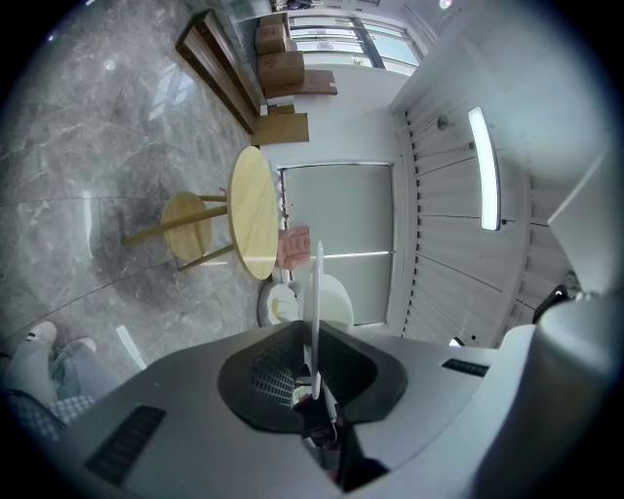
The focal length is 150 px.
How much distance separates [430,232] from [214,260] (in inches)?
115.15

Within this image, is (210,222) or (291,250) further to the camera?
(291,250)

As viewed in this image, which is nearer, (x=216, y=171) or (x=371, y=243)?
(x=216, y=171)

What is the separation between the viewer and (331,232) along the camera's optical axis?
259.4cm

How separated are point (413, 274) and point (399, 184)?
1699 millimetres

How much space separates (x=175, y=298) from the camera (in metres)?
0.72

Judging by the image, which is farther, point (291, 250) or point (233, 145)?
point (291, 250)

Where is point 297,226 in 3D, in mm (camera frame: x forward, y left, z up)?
(2562, 195, 407)

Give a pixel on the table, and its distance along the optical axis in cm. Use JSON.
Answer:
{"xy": [253, 211], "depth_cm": 49.6}

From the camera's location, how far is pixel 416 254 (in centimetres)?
236.0

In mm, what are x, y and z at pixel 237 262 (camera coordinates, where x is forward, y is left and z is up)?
(1596, 823, -150)

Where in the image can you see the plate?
[317,291]

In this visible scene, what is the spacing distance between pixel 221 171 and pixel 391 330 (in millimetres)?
4025

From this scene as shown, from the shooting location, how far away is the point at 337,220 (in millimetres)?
2556

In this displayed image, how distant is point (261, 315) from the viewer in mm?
2002

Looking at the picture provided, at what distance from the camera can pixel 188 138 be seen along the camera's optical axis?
77.4 cm

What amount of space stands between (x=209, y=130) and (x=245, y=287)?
69.82 inches

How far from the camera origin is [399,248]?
253.4 cm

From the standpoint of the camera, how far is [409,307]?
2.54 metres
